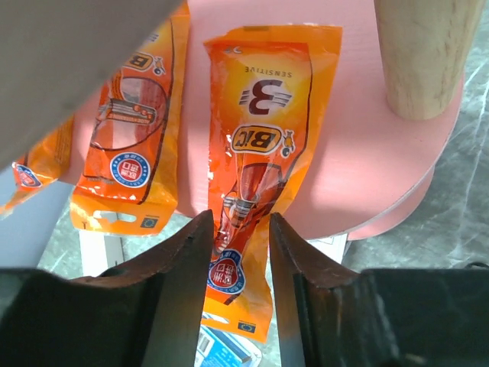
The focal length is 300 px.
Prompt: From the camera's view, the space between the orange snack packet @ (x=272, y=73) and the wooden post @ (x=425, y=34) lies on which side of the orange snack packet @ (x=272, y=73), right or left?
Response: right

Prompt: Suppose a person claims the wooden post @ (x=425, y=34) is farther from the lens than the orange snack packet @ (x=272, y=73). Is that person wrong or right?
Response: wrong

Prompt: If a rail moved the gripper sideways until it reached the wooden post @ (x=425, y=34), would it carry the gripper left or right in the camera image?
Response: right

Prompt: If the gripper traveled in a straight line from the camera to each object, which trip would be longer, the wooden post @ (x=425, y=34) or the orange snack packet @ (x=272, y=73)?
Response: the orange snack packet

